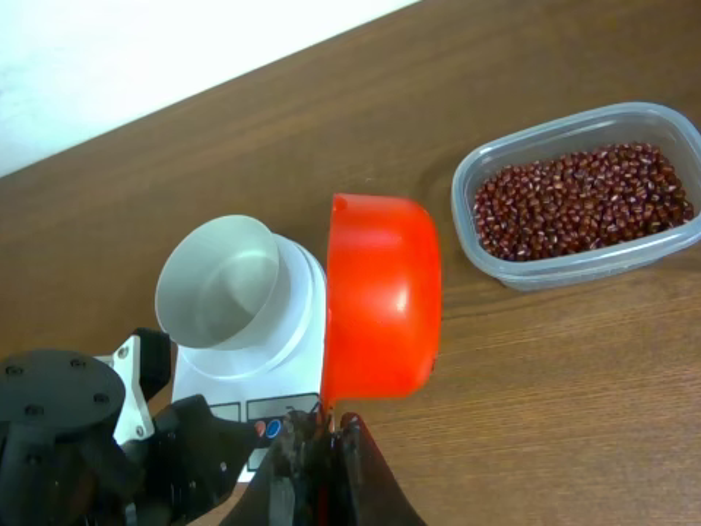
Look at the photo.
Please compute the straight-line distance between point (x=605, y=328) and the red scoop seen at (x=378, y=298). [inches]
The real-world distance between point (x=605, y=328) and the red scoop seen at (x=378, y=298) is approximately 12.3 inches.
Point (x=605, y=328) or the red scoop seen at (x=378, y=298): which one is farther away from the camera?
Of the two, point (x=605, y=328) and the red scoop seen at (x=378, y=298), the farther is point (x=605, y=328).
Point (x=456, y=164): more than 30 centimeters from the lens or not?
yes
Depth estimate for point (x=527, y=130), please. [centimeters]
Looking through the camera, point (x=527, y=130) is about 35.8 centimeters away.
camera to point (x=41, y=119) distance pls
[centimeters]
Point (x=41, y=119) appears at a camera distance of 68.1 centimeters.
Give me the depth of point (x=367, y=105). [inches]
Seen from the camera, point (x=367, y=105) lies at a depth of 21.2 inches.
